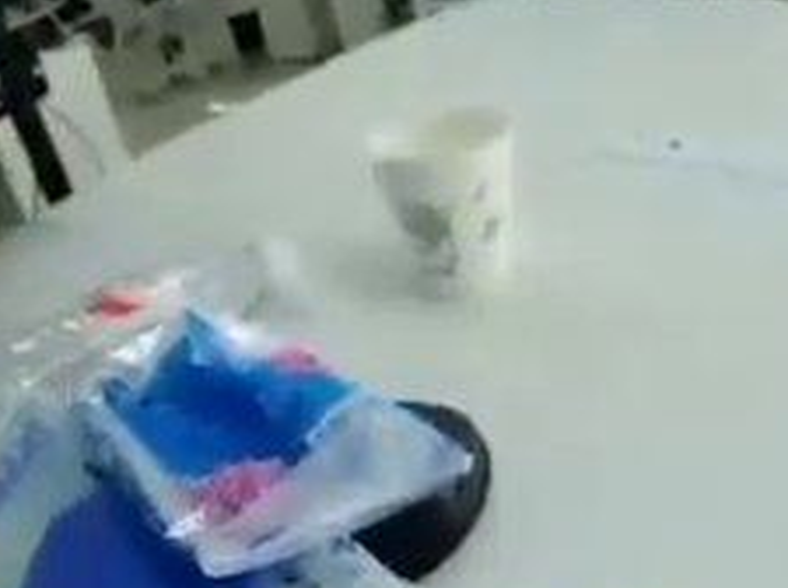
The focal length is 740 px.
| the paper cup overall length | 9.3 cm. |
| object width the paper cup | 6.0 cm. |
